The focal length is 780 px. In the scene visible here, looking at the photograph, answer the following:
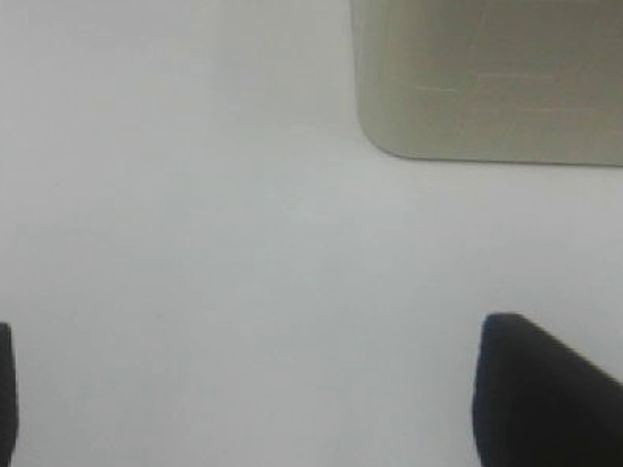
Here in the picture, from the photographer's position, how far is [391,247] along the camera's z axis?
429mm

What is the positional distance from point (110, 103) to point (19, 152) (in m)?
0.063

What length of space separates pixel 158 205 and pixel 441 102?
6.42 inches

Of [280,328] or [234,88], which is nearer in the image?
[280,328]

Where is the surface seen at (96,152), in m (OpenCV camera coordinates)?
(-0.126, -0.047, 0.447)

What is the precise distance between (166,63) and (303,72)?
0.089 metres

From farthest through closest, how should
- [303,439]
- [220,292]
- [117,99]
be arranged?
1. [117,99]
2. [220,292]
3. [303,439]

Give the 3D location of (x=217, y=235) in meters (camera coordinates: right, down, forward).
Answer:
(-0.051, 0.001, 0.423)

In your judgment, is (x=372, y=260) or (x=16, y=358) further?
(x=372, y=260)

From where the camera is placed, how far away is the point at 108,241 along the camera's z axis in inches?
16.34

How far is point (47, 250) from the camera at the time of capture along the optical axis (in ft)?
1.341

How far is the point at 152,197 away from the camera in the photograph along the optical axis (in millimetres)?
434

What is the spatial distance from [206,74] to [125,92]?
0.175 ft

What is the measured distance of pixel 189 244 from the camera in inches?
16.49

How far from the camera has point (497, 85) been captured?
0.402 metres

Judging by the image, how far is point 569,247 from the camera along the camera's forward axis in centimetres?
44.0

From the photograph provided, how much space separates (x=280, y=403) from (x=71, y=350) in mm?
105

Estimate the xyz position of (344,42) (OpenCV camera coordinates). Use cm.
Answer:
(2.2, -12.6, 51.4)

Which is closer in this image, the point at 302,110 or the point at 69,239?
the point at 69,239

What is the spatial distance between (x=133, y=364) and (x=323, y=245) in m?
0.119

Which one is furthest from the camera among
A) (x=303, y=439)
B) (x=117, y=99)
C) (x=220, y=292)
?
(x=117, y=99)

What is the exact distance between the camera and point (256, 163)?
0.453m

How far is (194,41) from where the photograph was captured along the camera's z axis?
0.504 metres
